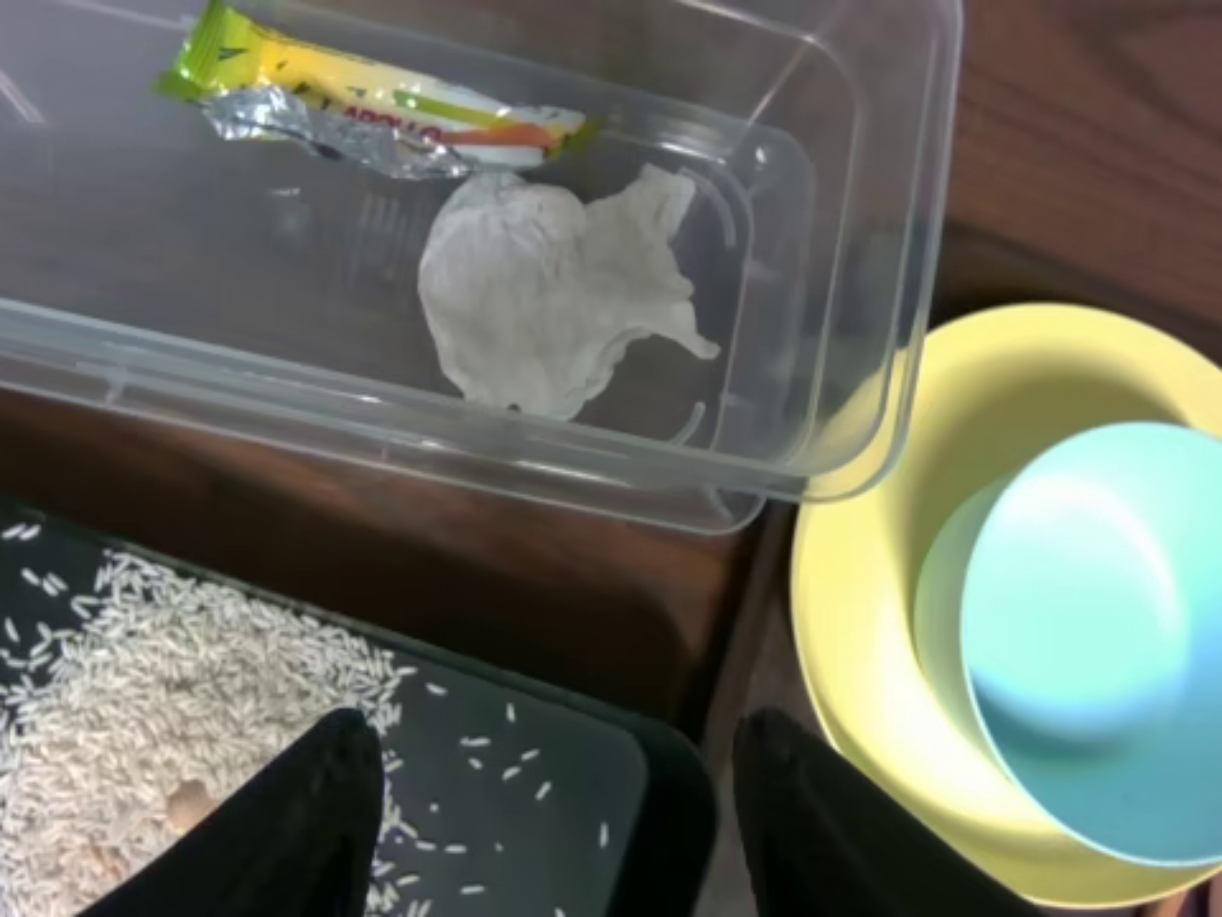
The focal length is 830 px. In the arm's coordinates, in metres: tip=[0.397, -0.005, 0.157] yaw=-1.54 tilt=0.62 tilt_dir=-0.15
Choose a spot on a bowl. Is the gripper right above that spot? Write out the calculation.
Bowl: pixel (1136, 612)
Where the gripper would land: (477, 649)
Gap right in the image ≈ 0.219 m
Gap up in the image ≈ 0.011 m
Image right, in the arm's axes = (cos(yaw), sin(yaw)) = (cos(-1.54), sin(-1.54)) = (0.031, -1.000)
Image up, in the arm's axes = (-sin(yaw), cos(yaw)) = (1.000, 0.031)
Move = gap right × image right + gap up × image up = 0.219 × (0.031, -1.000) + 0.011 × (1.000, 0.031) = (0.018, -0.219) m
Target = tip + move = (0.397, -0.005) + (0.018, -0.219) = (0.415, -0.224) m
Distance to move = √(0.018² + (-0.219)²) = 0.220 m
Lined up (within 0.02 m)? 0.220 ≥ 0.02, so no
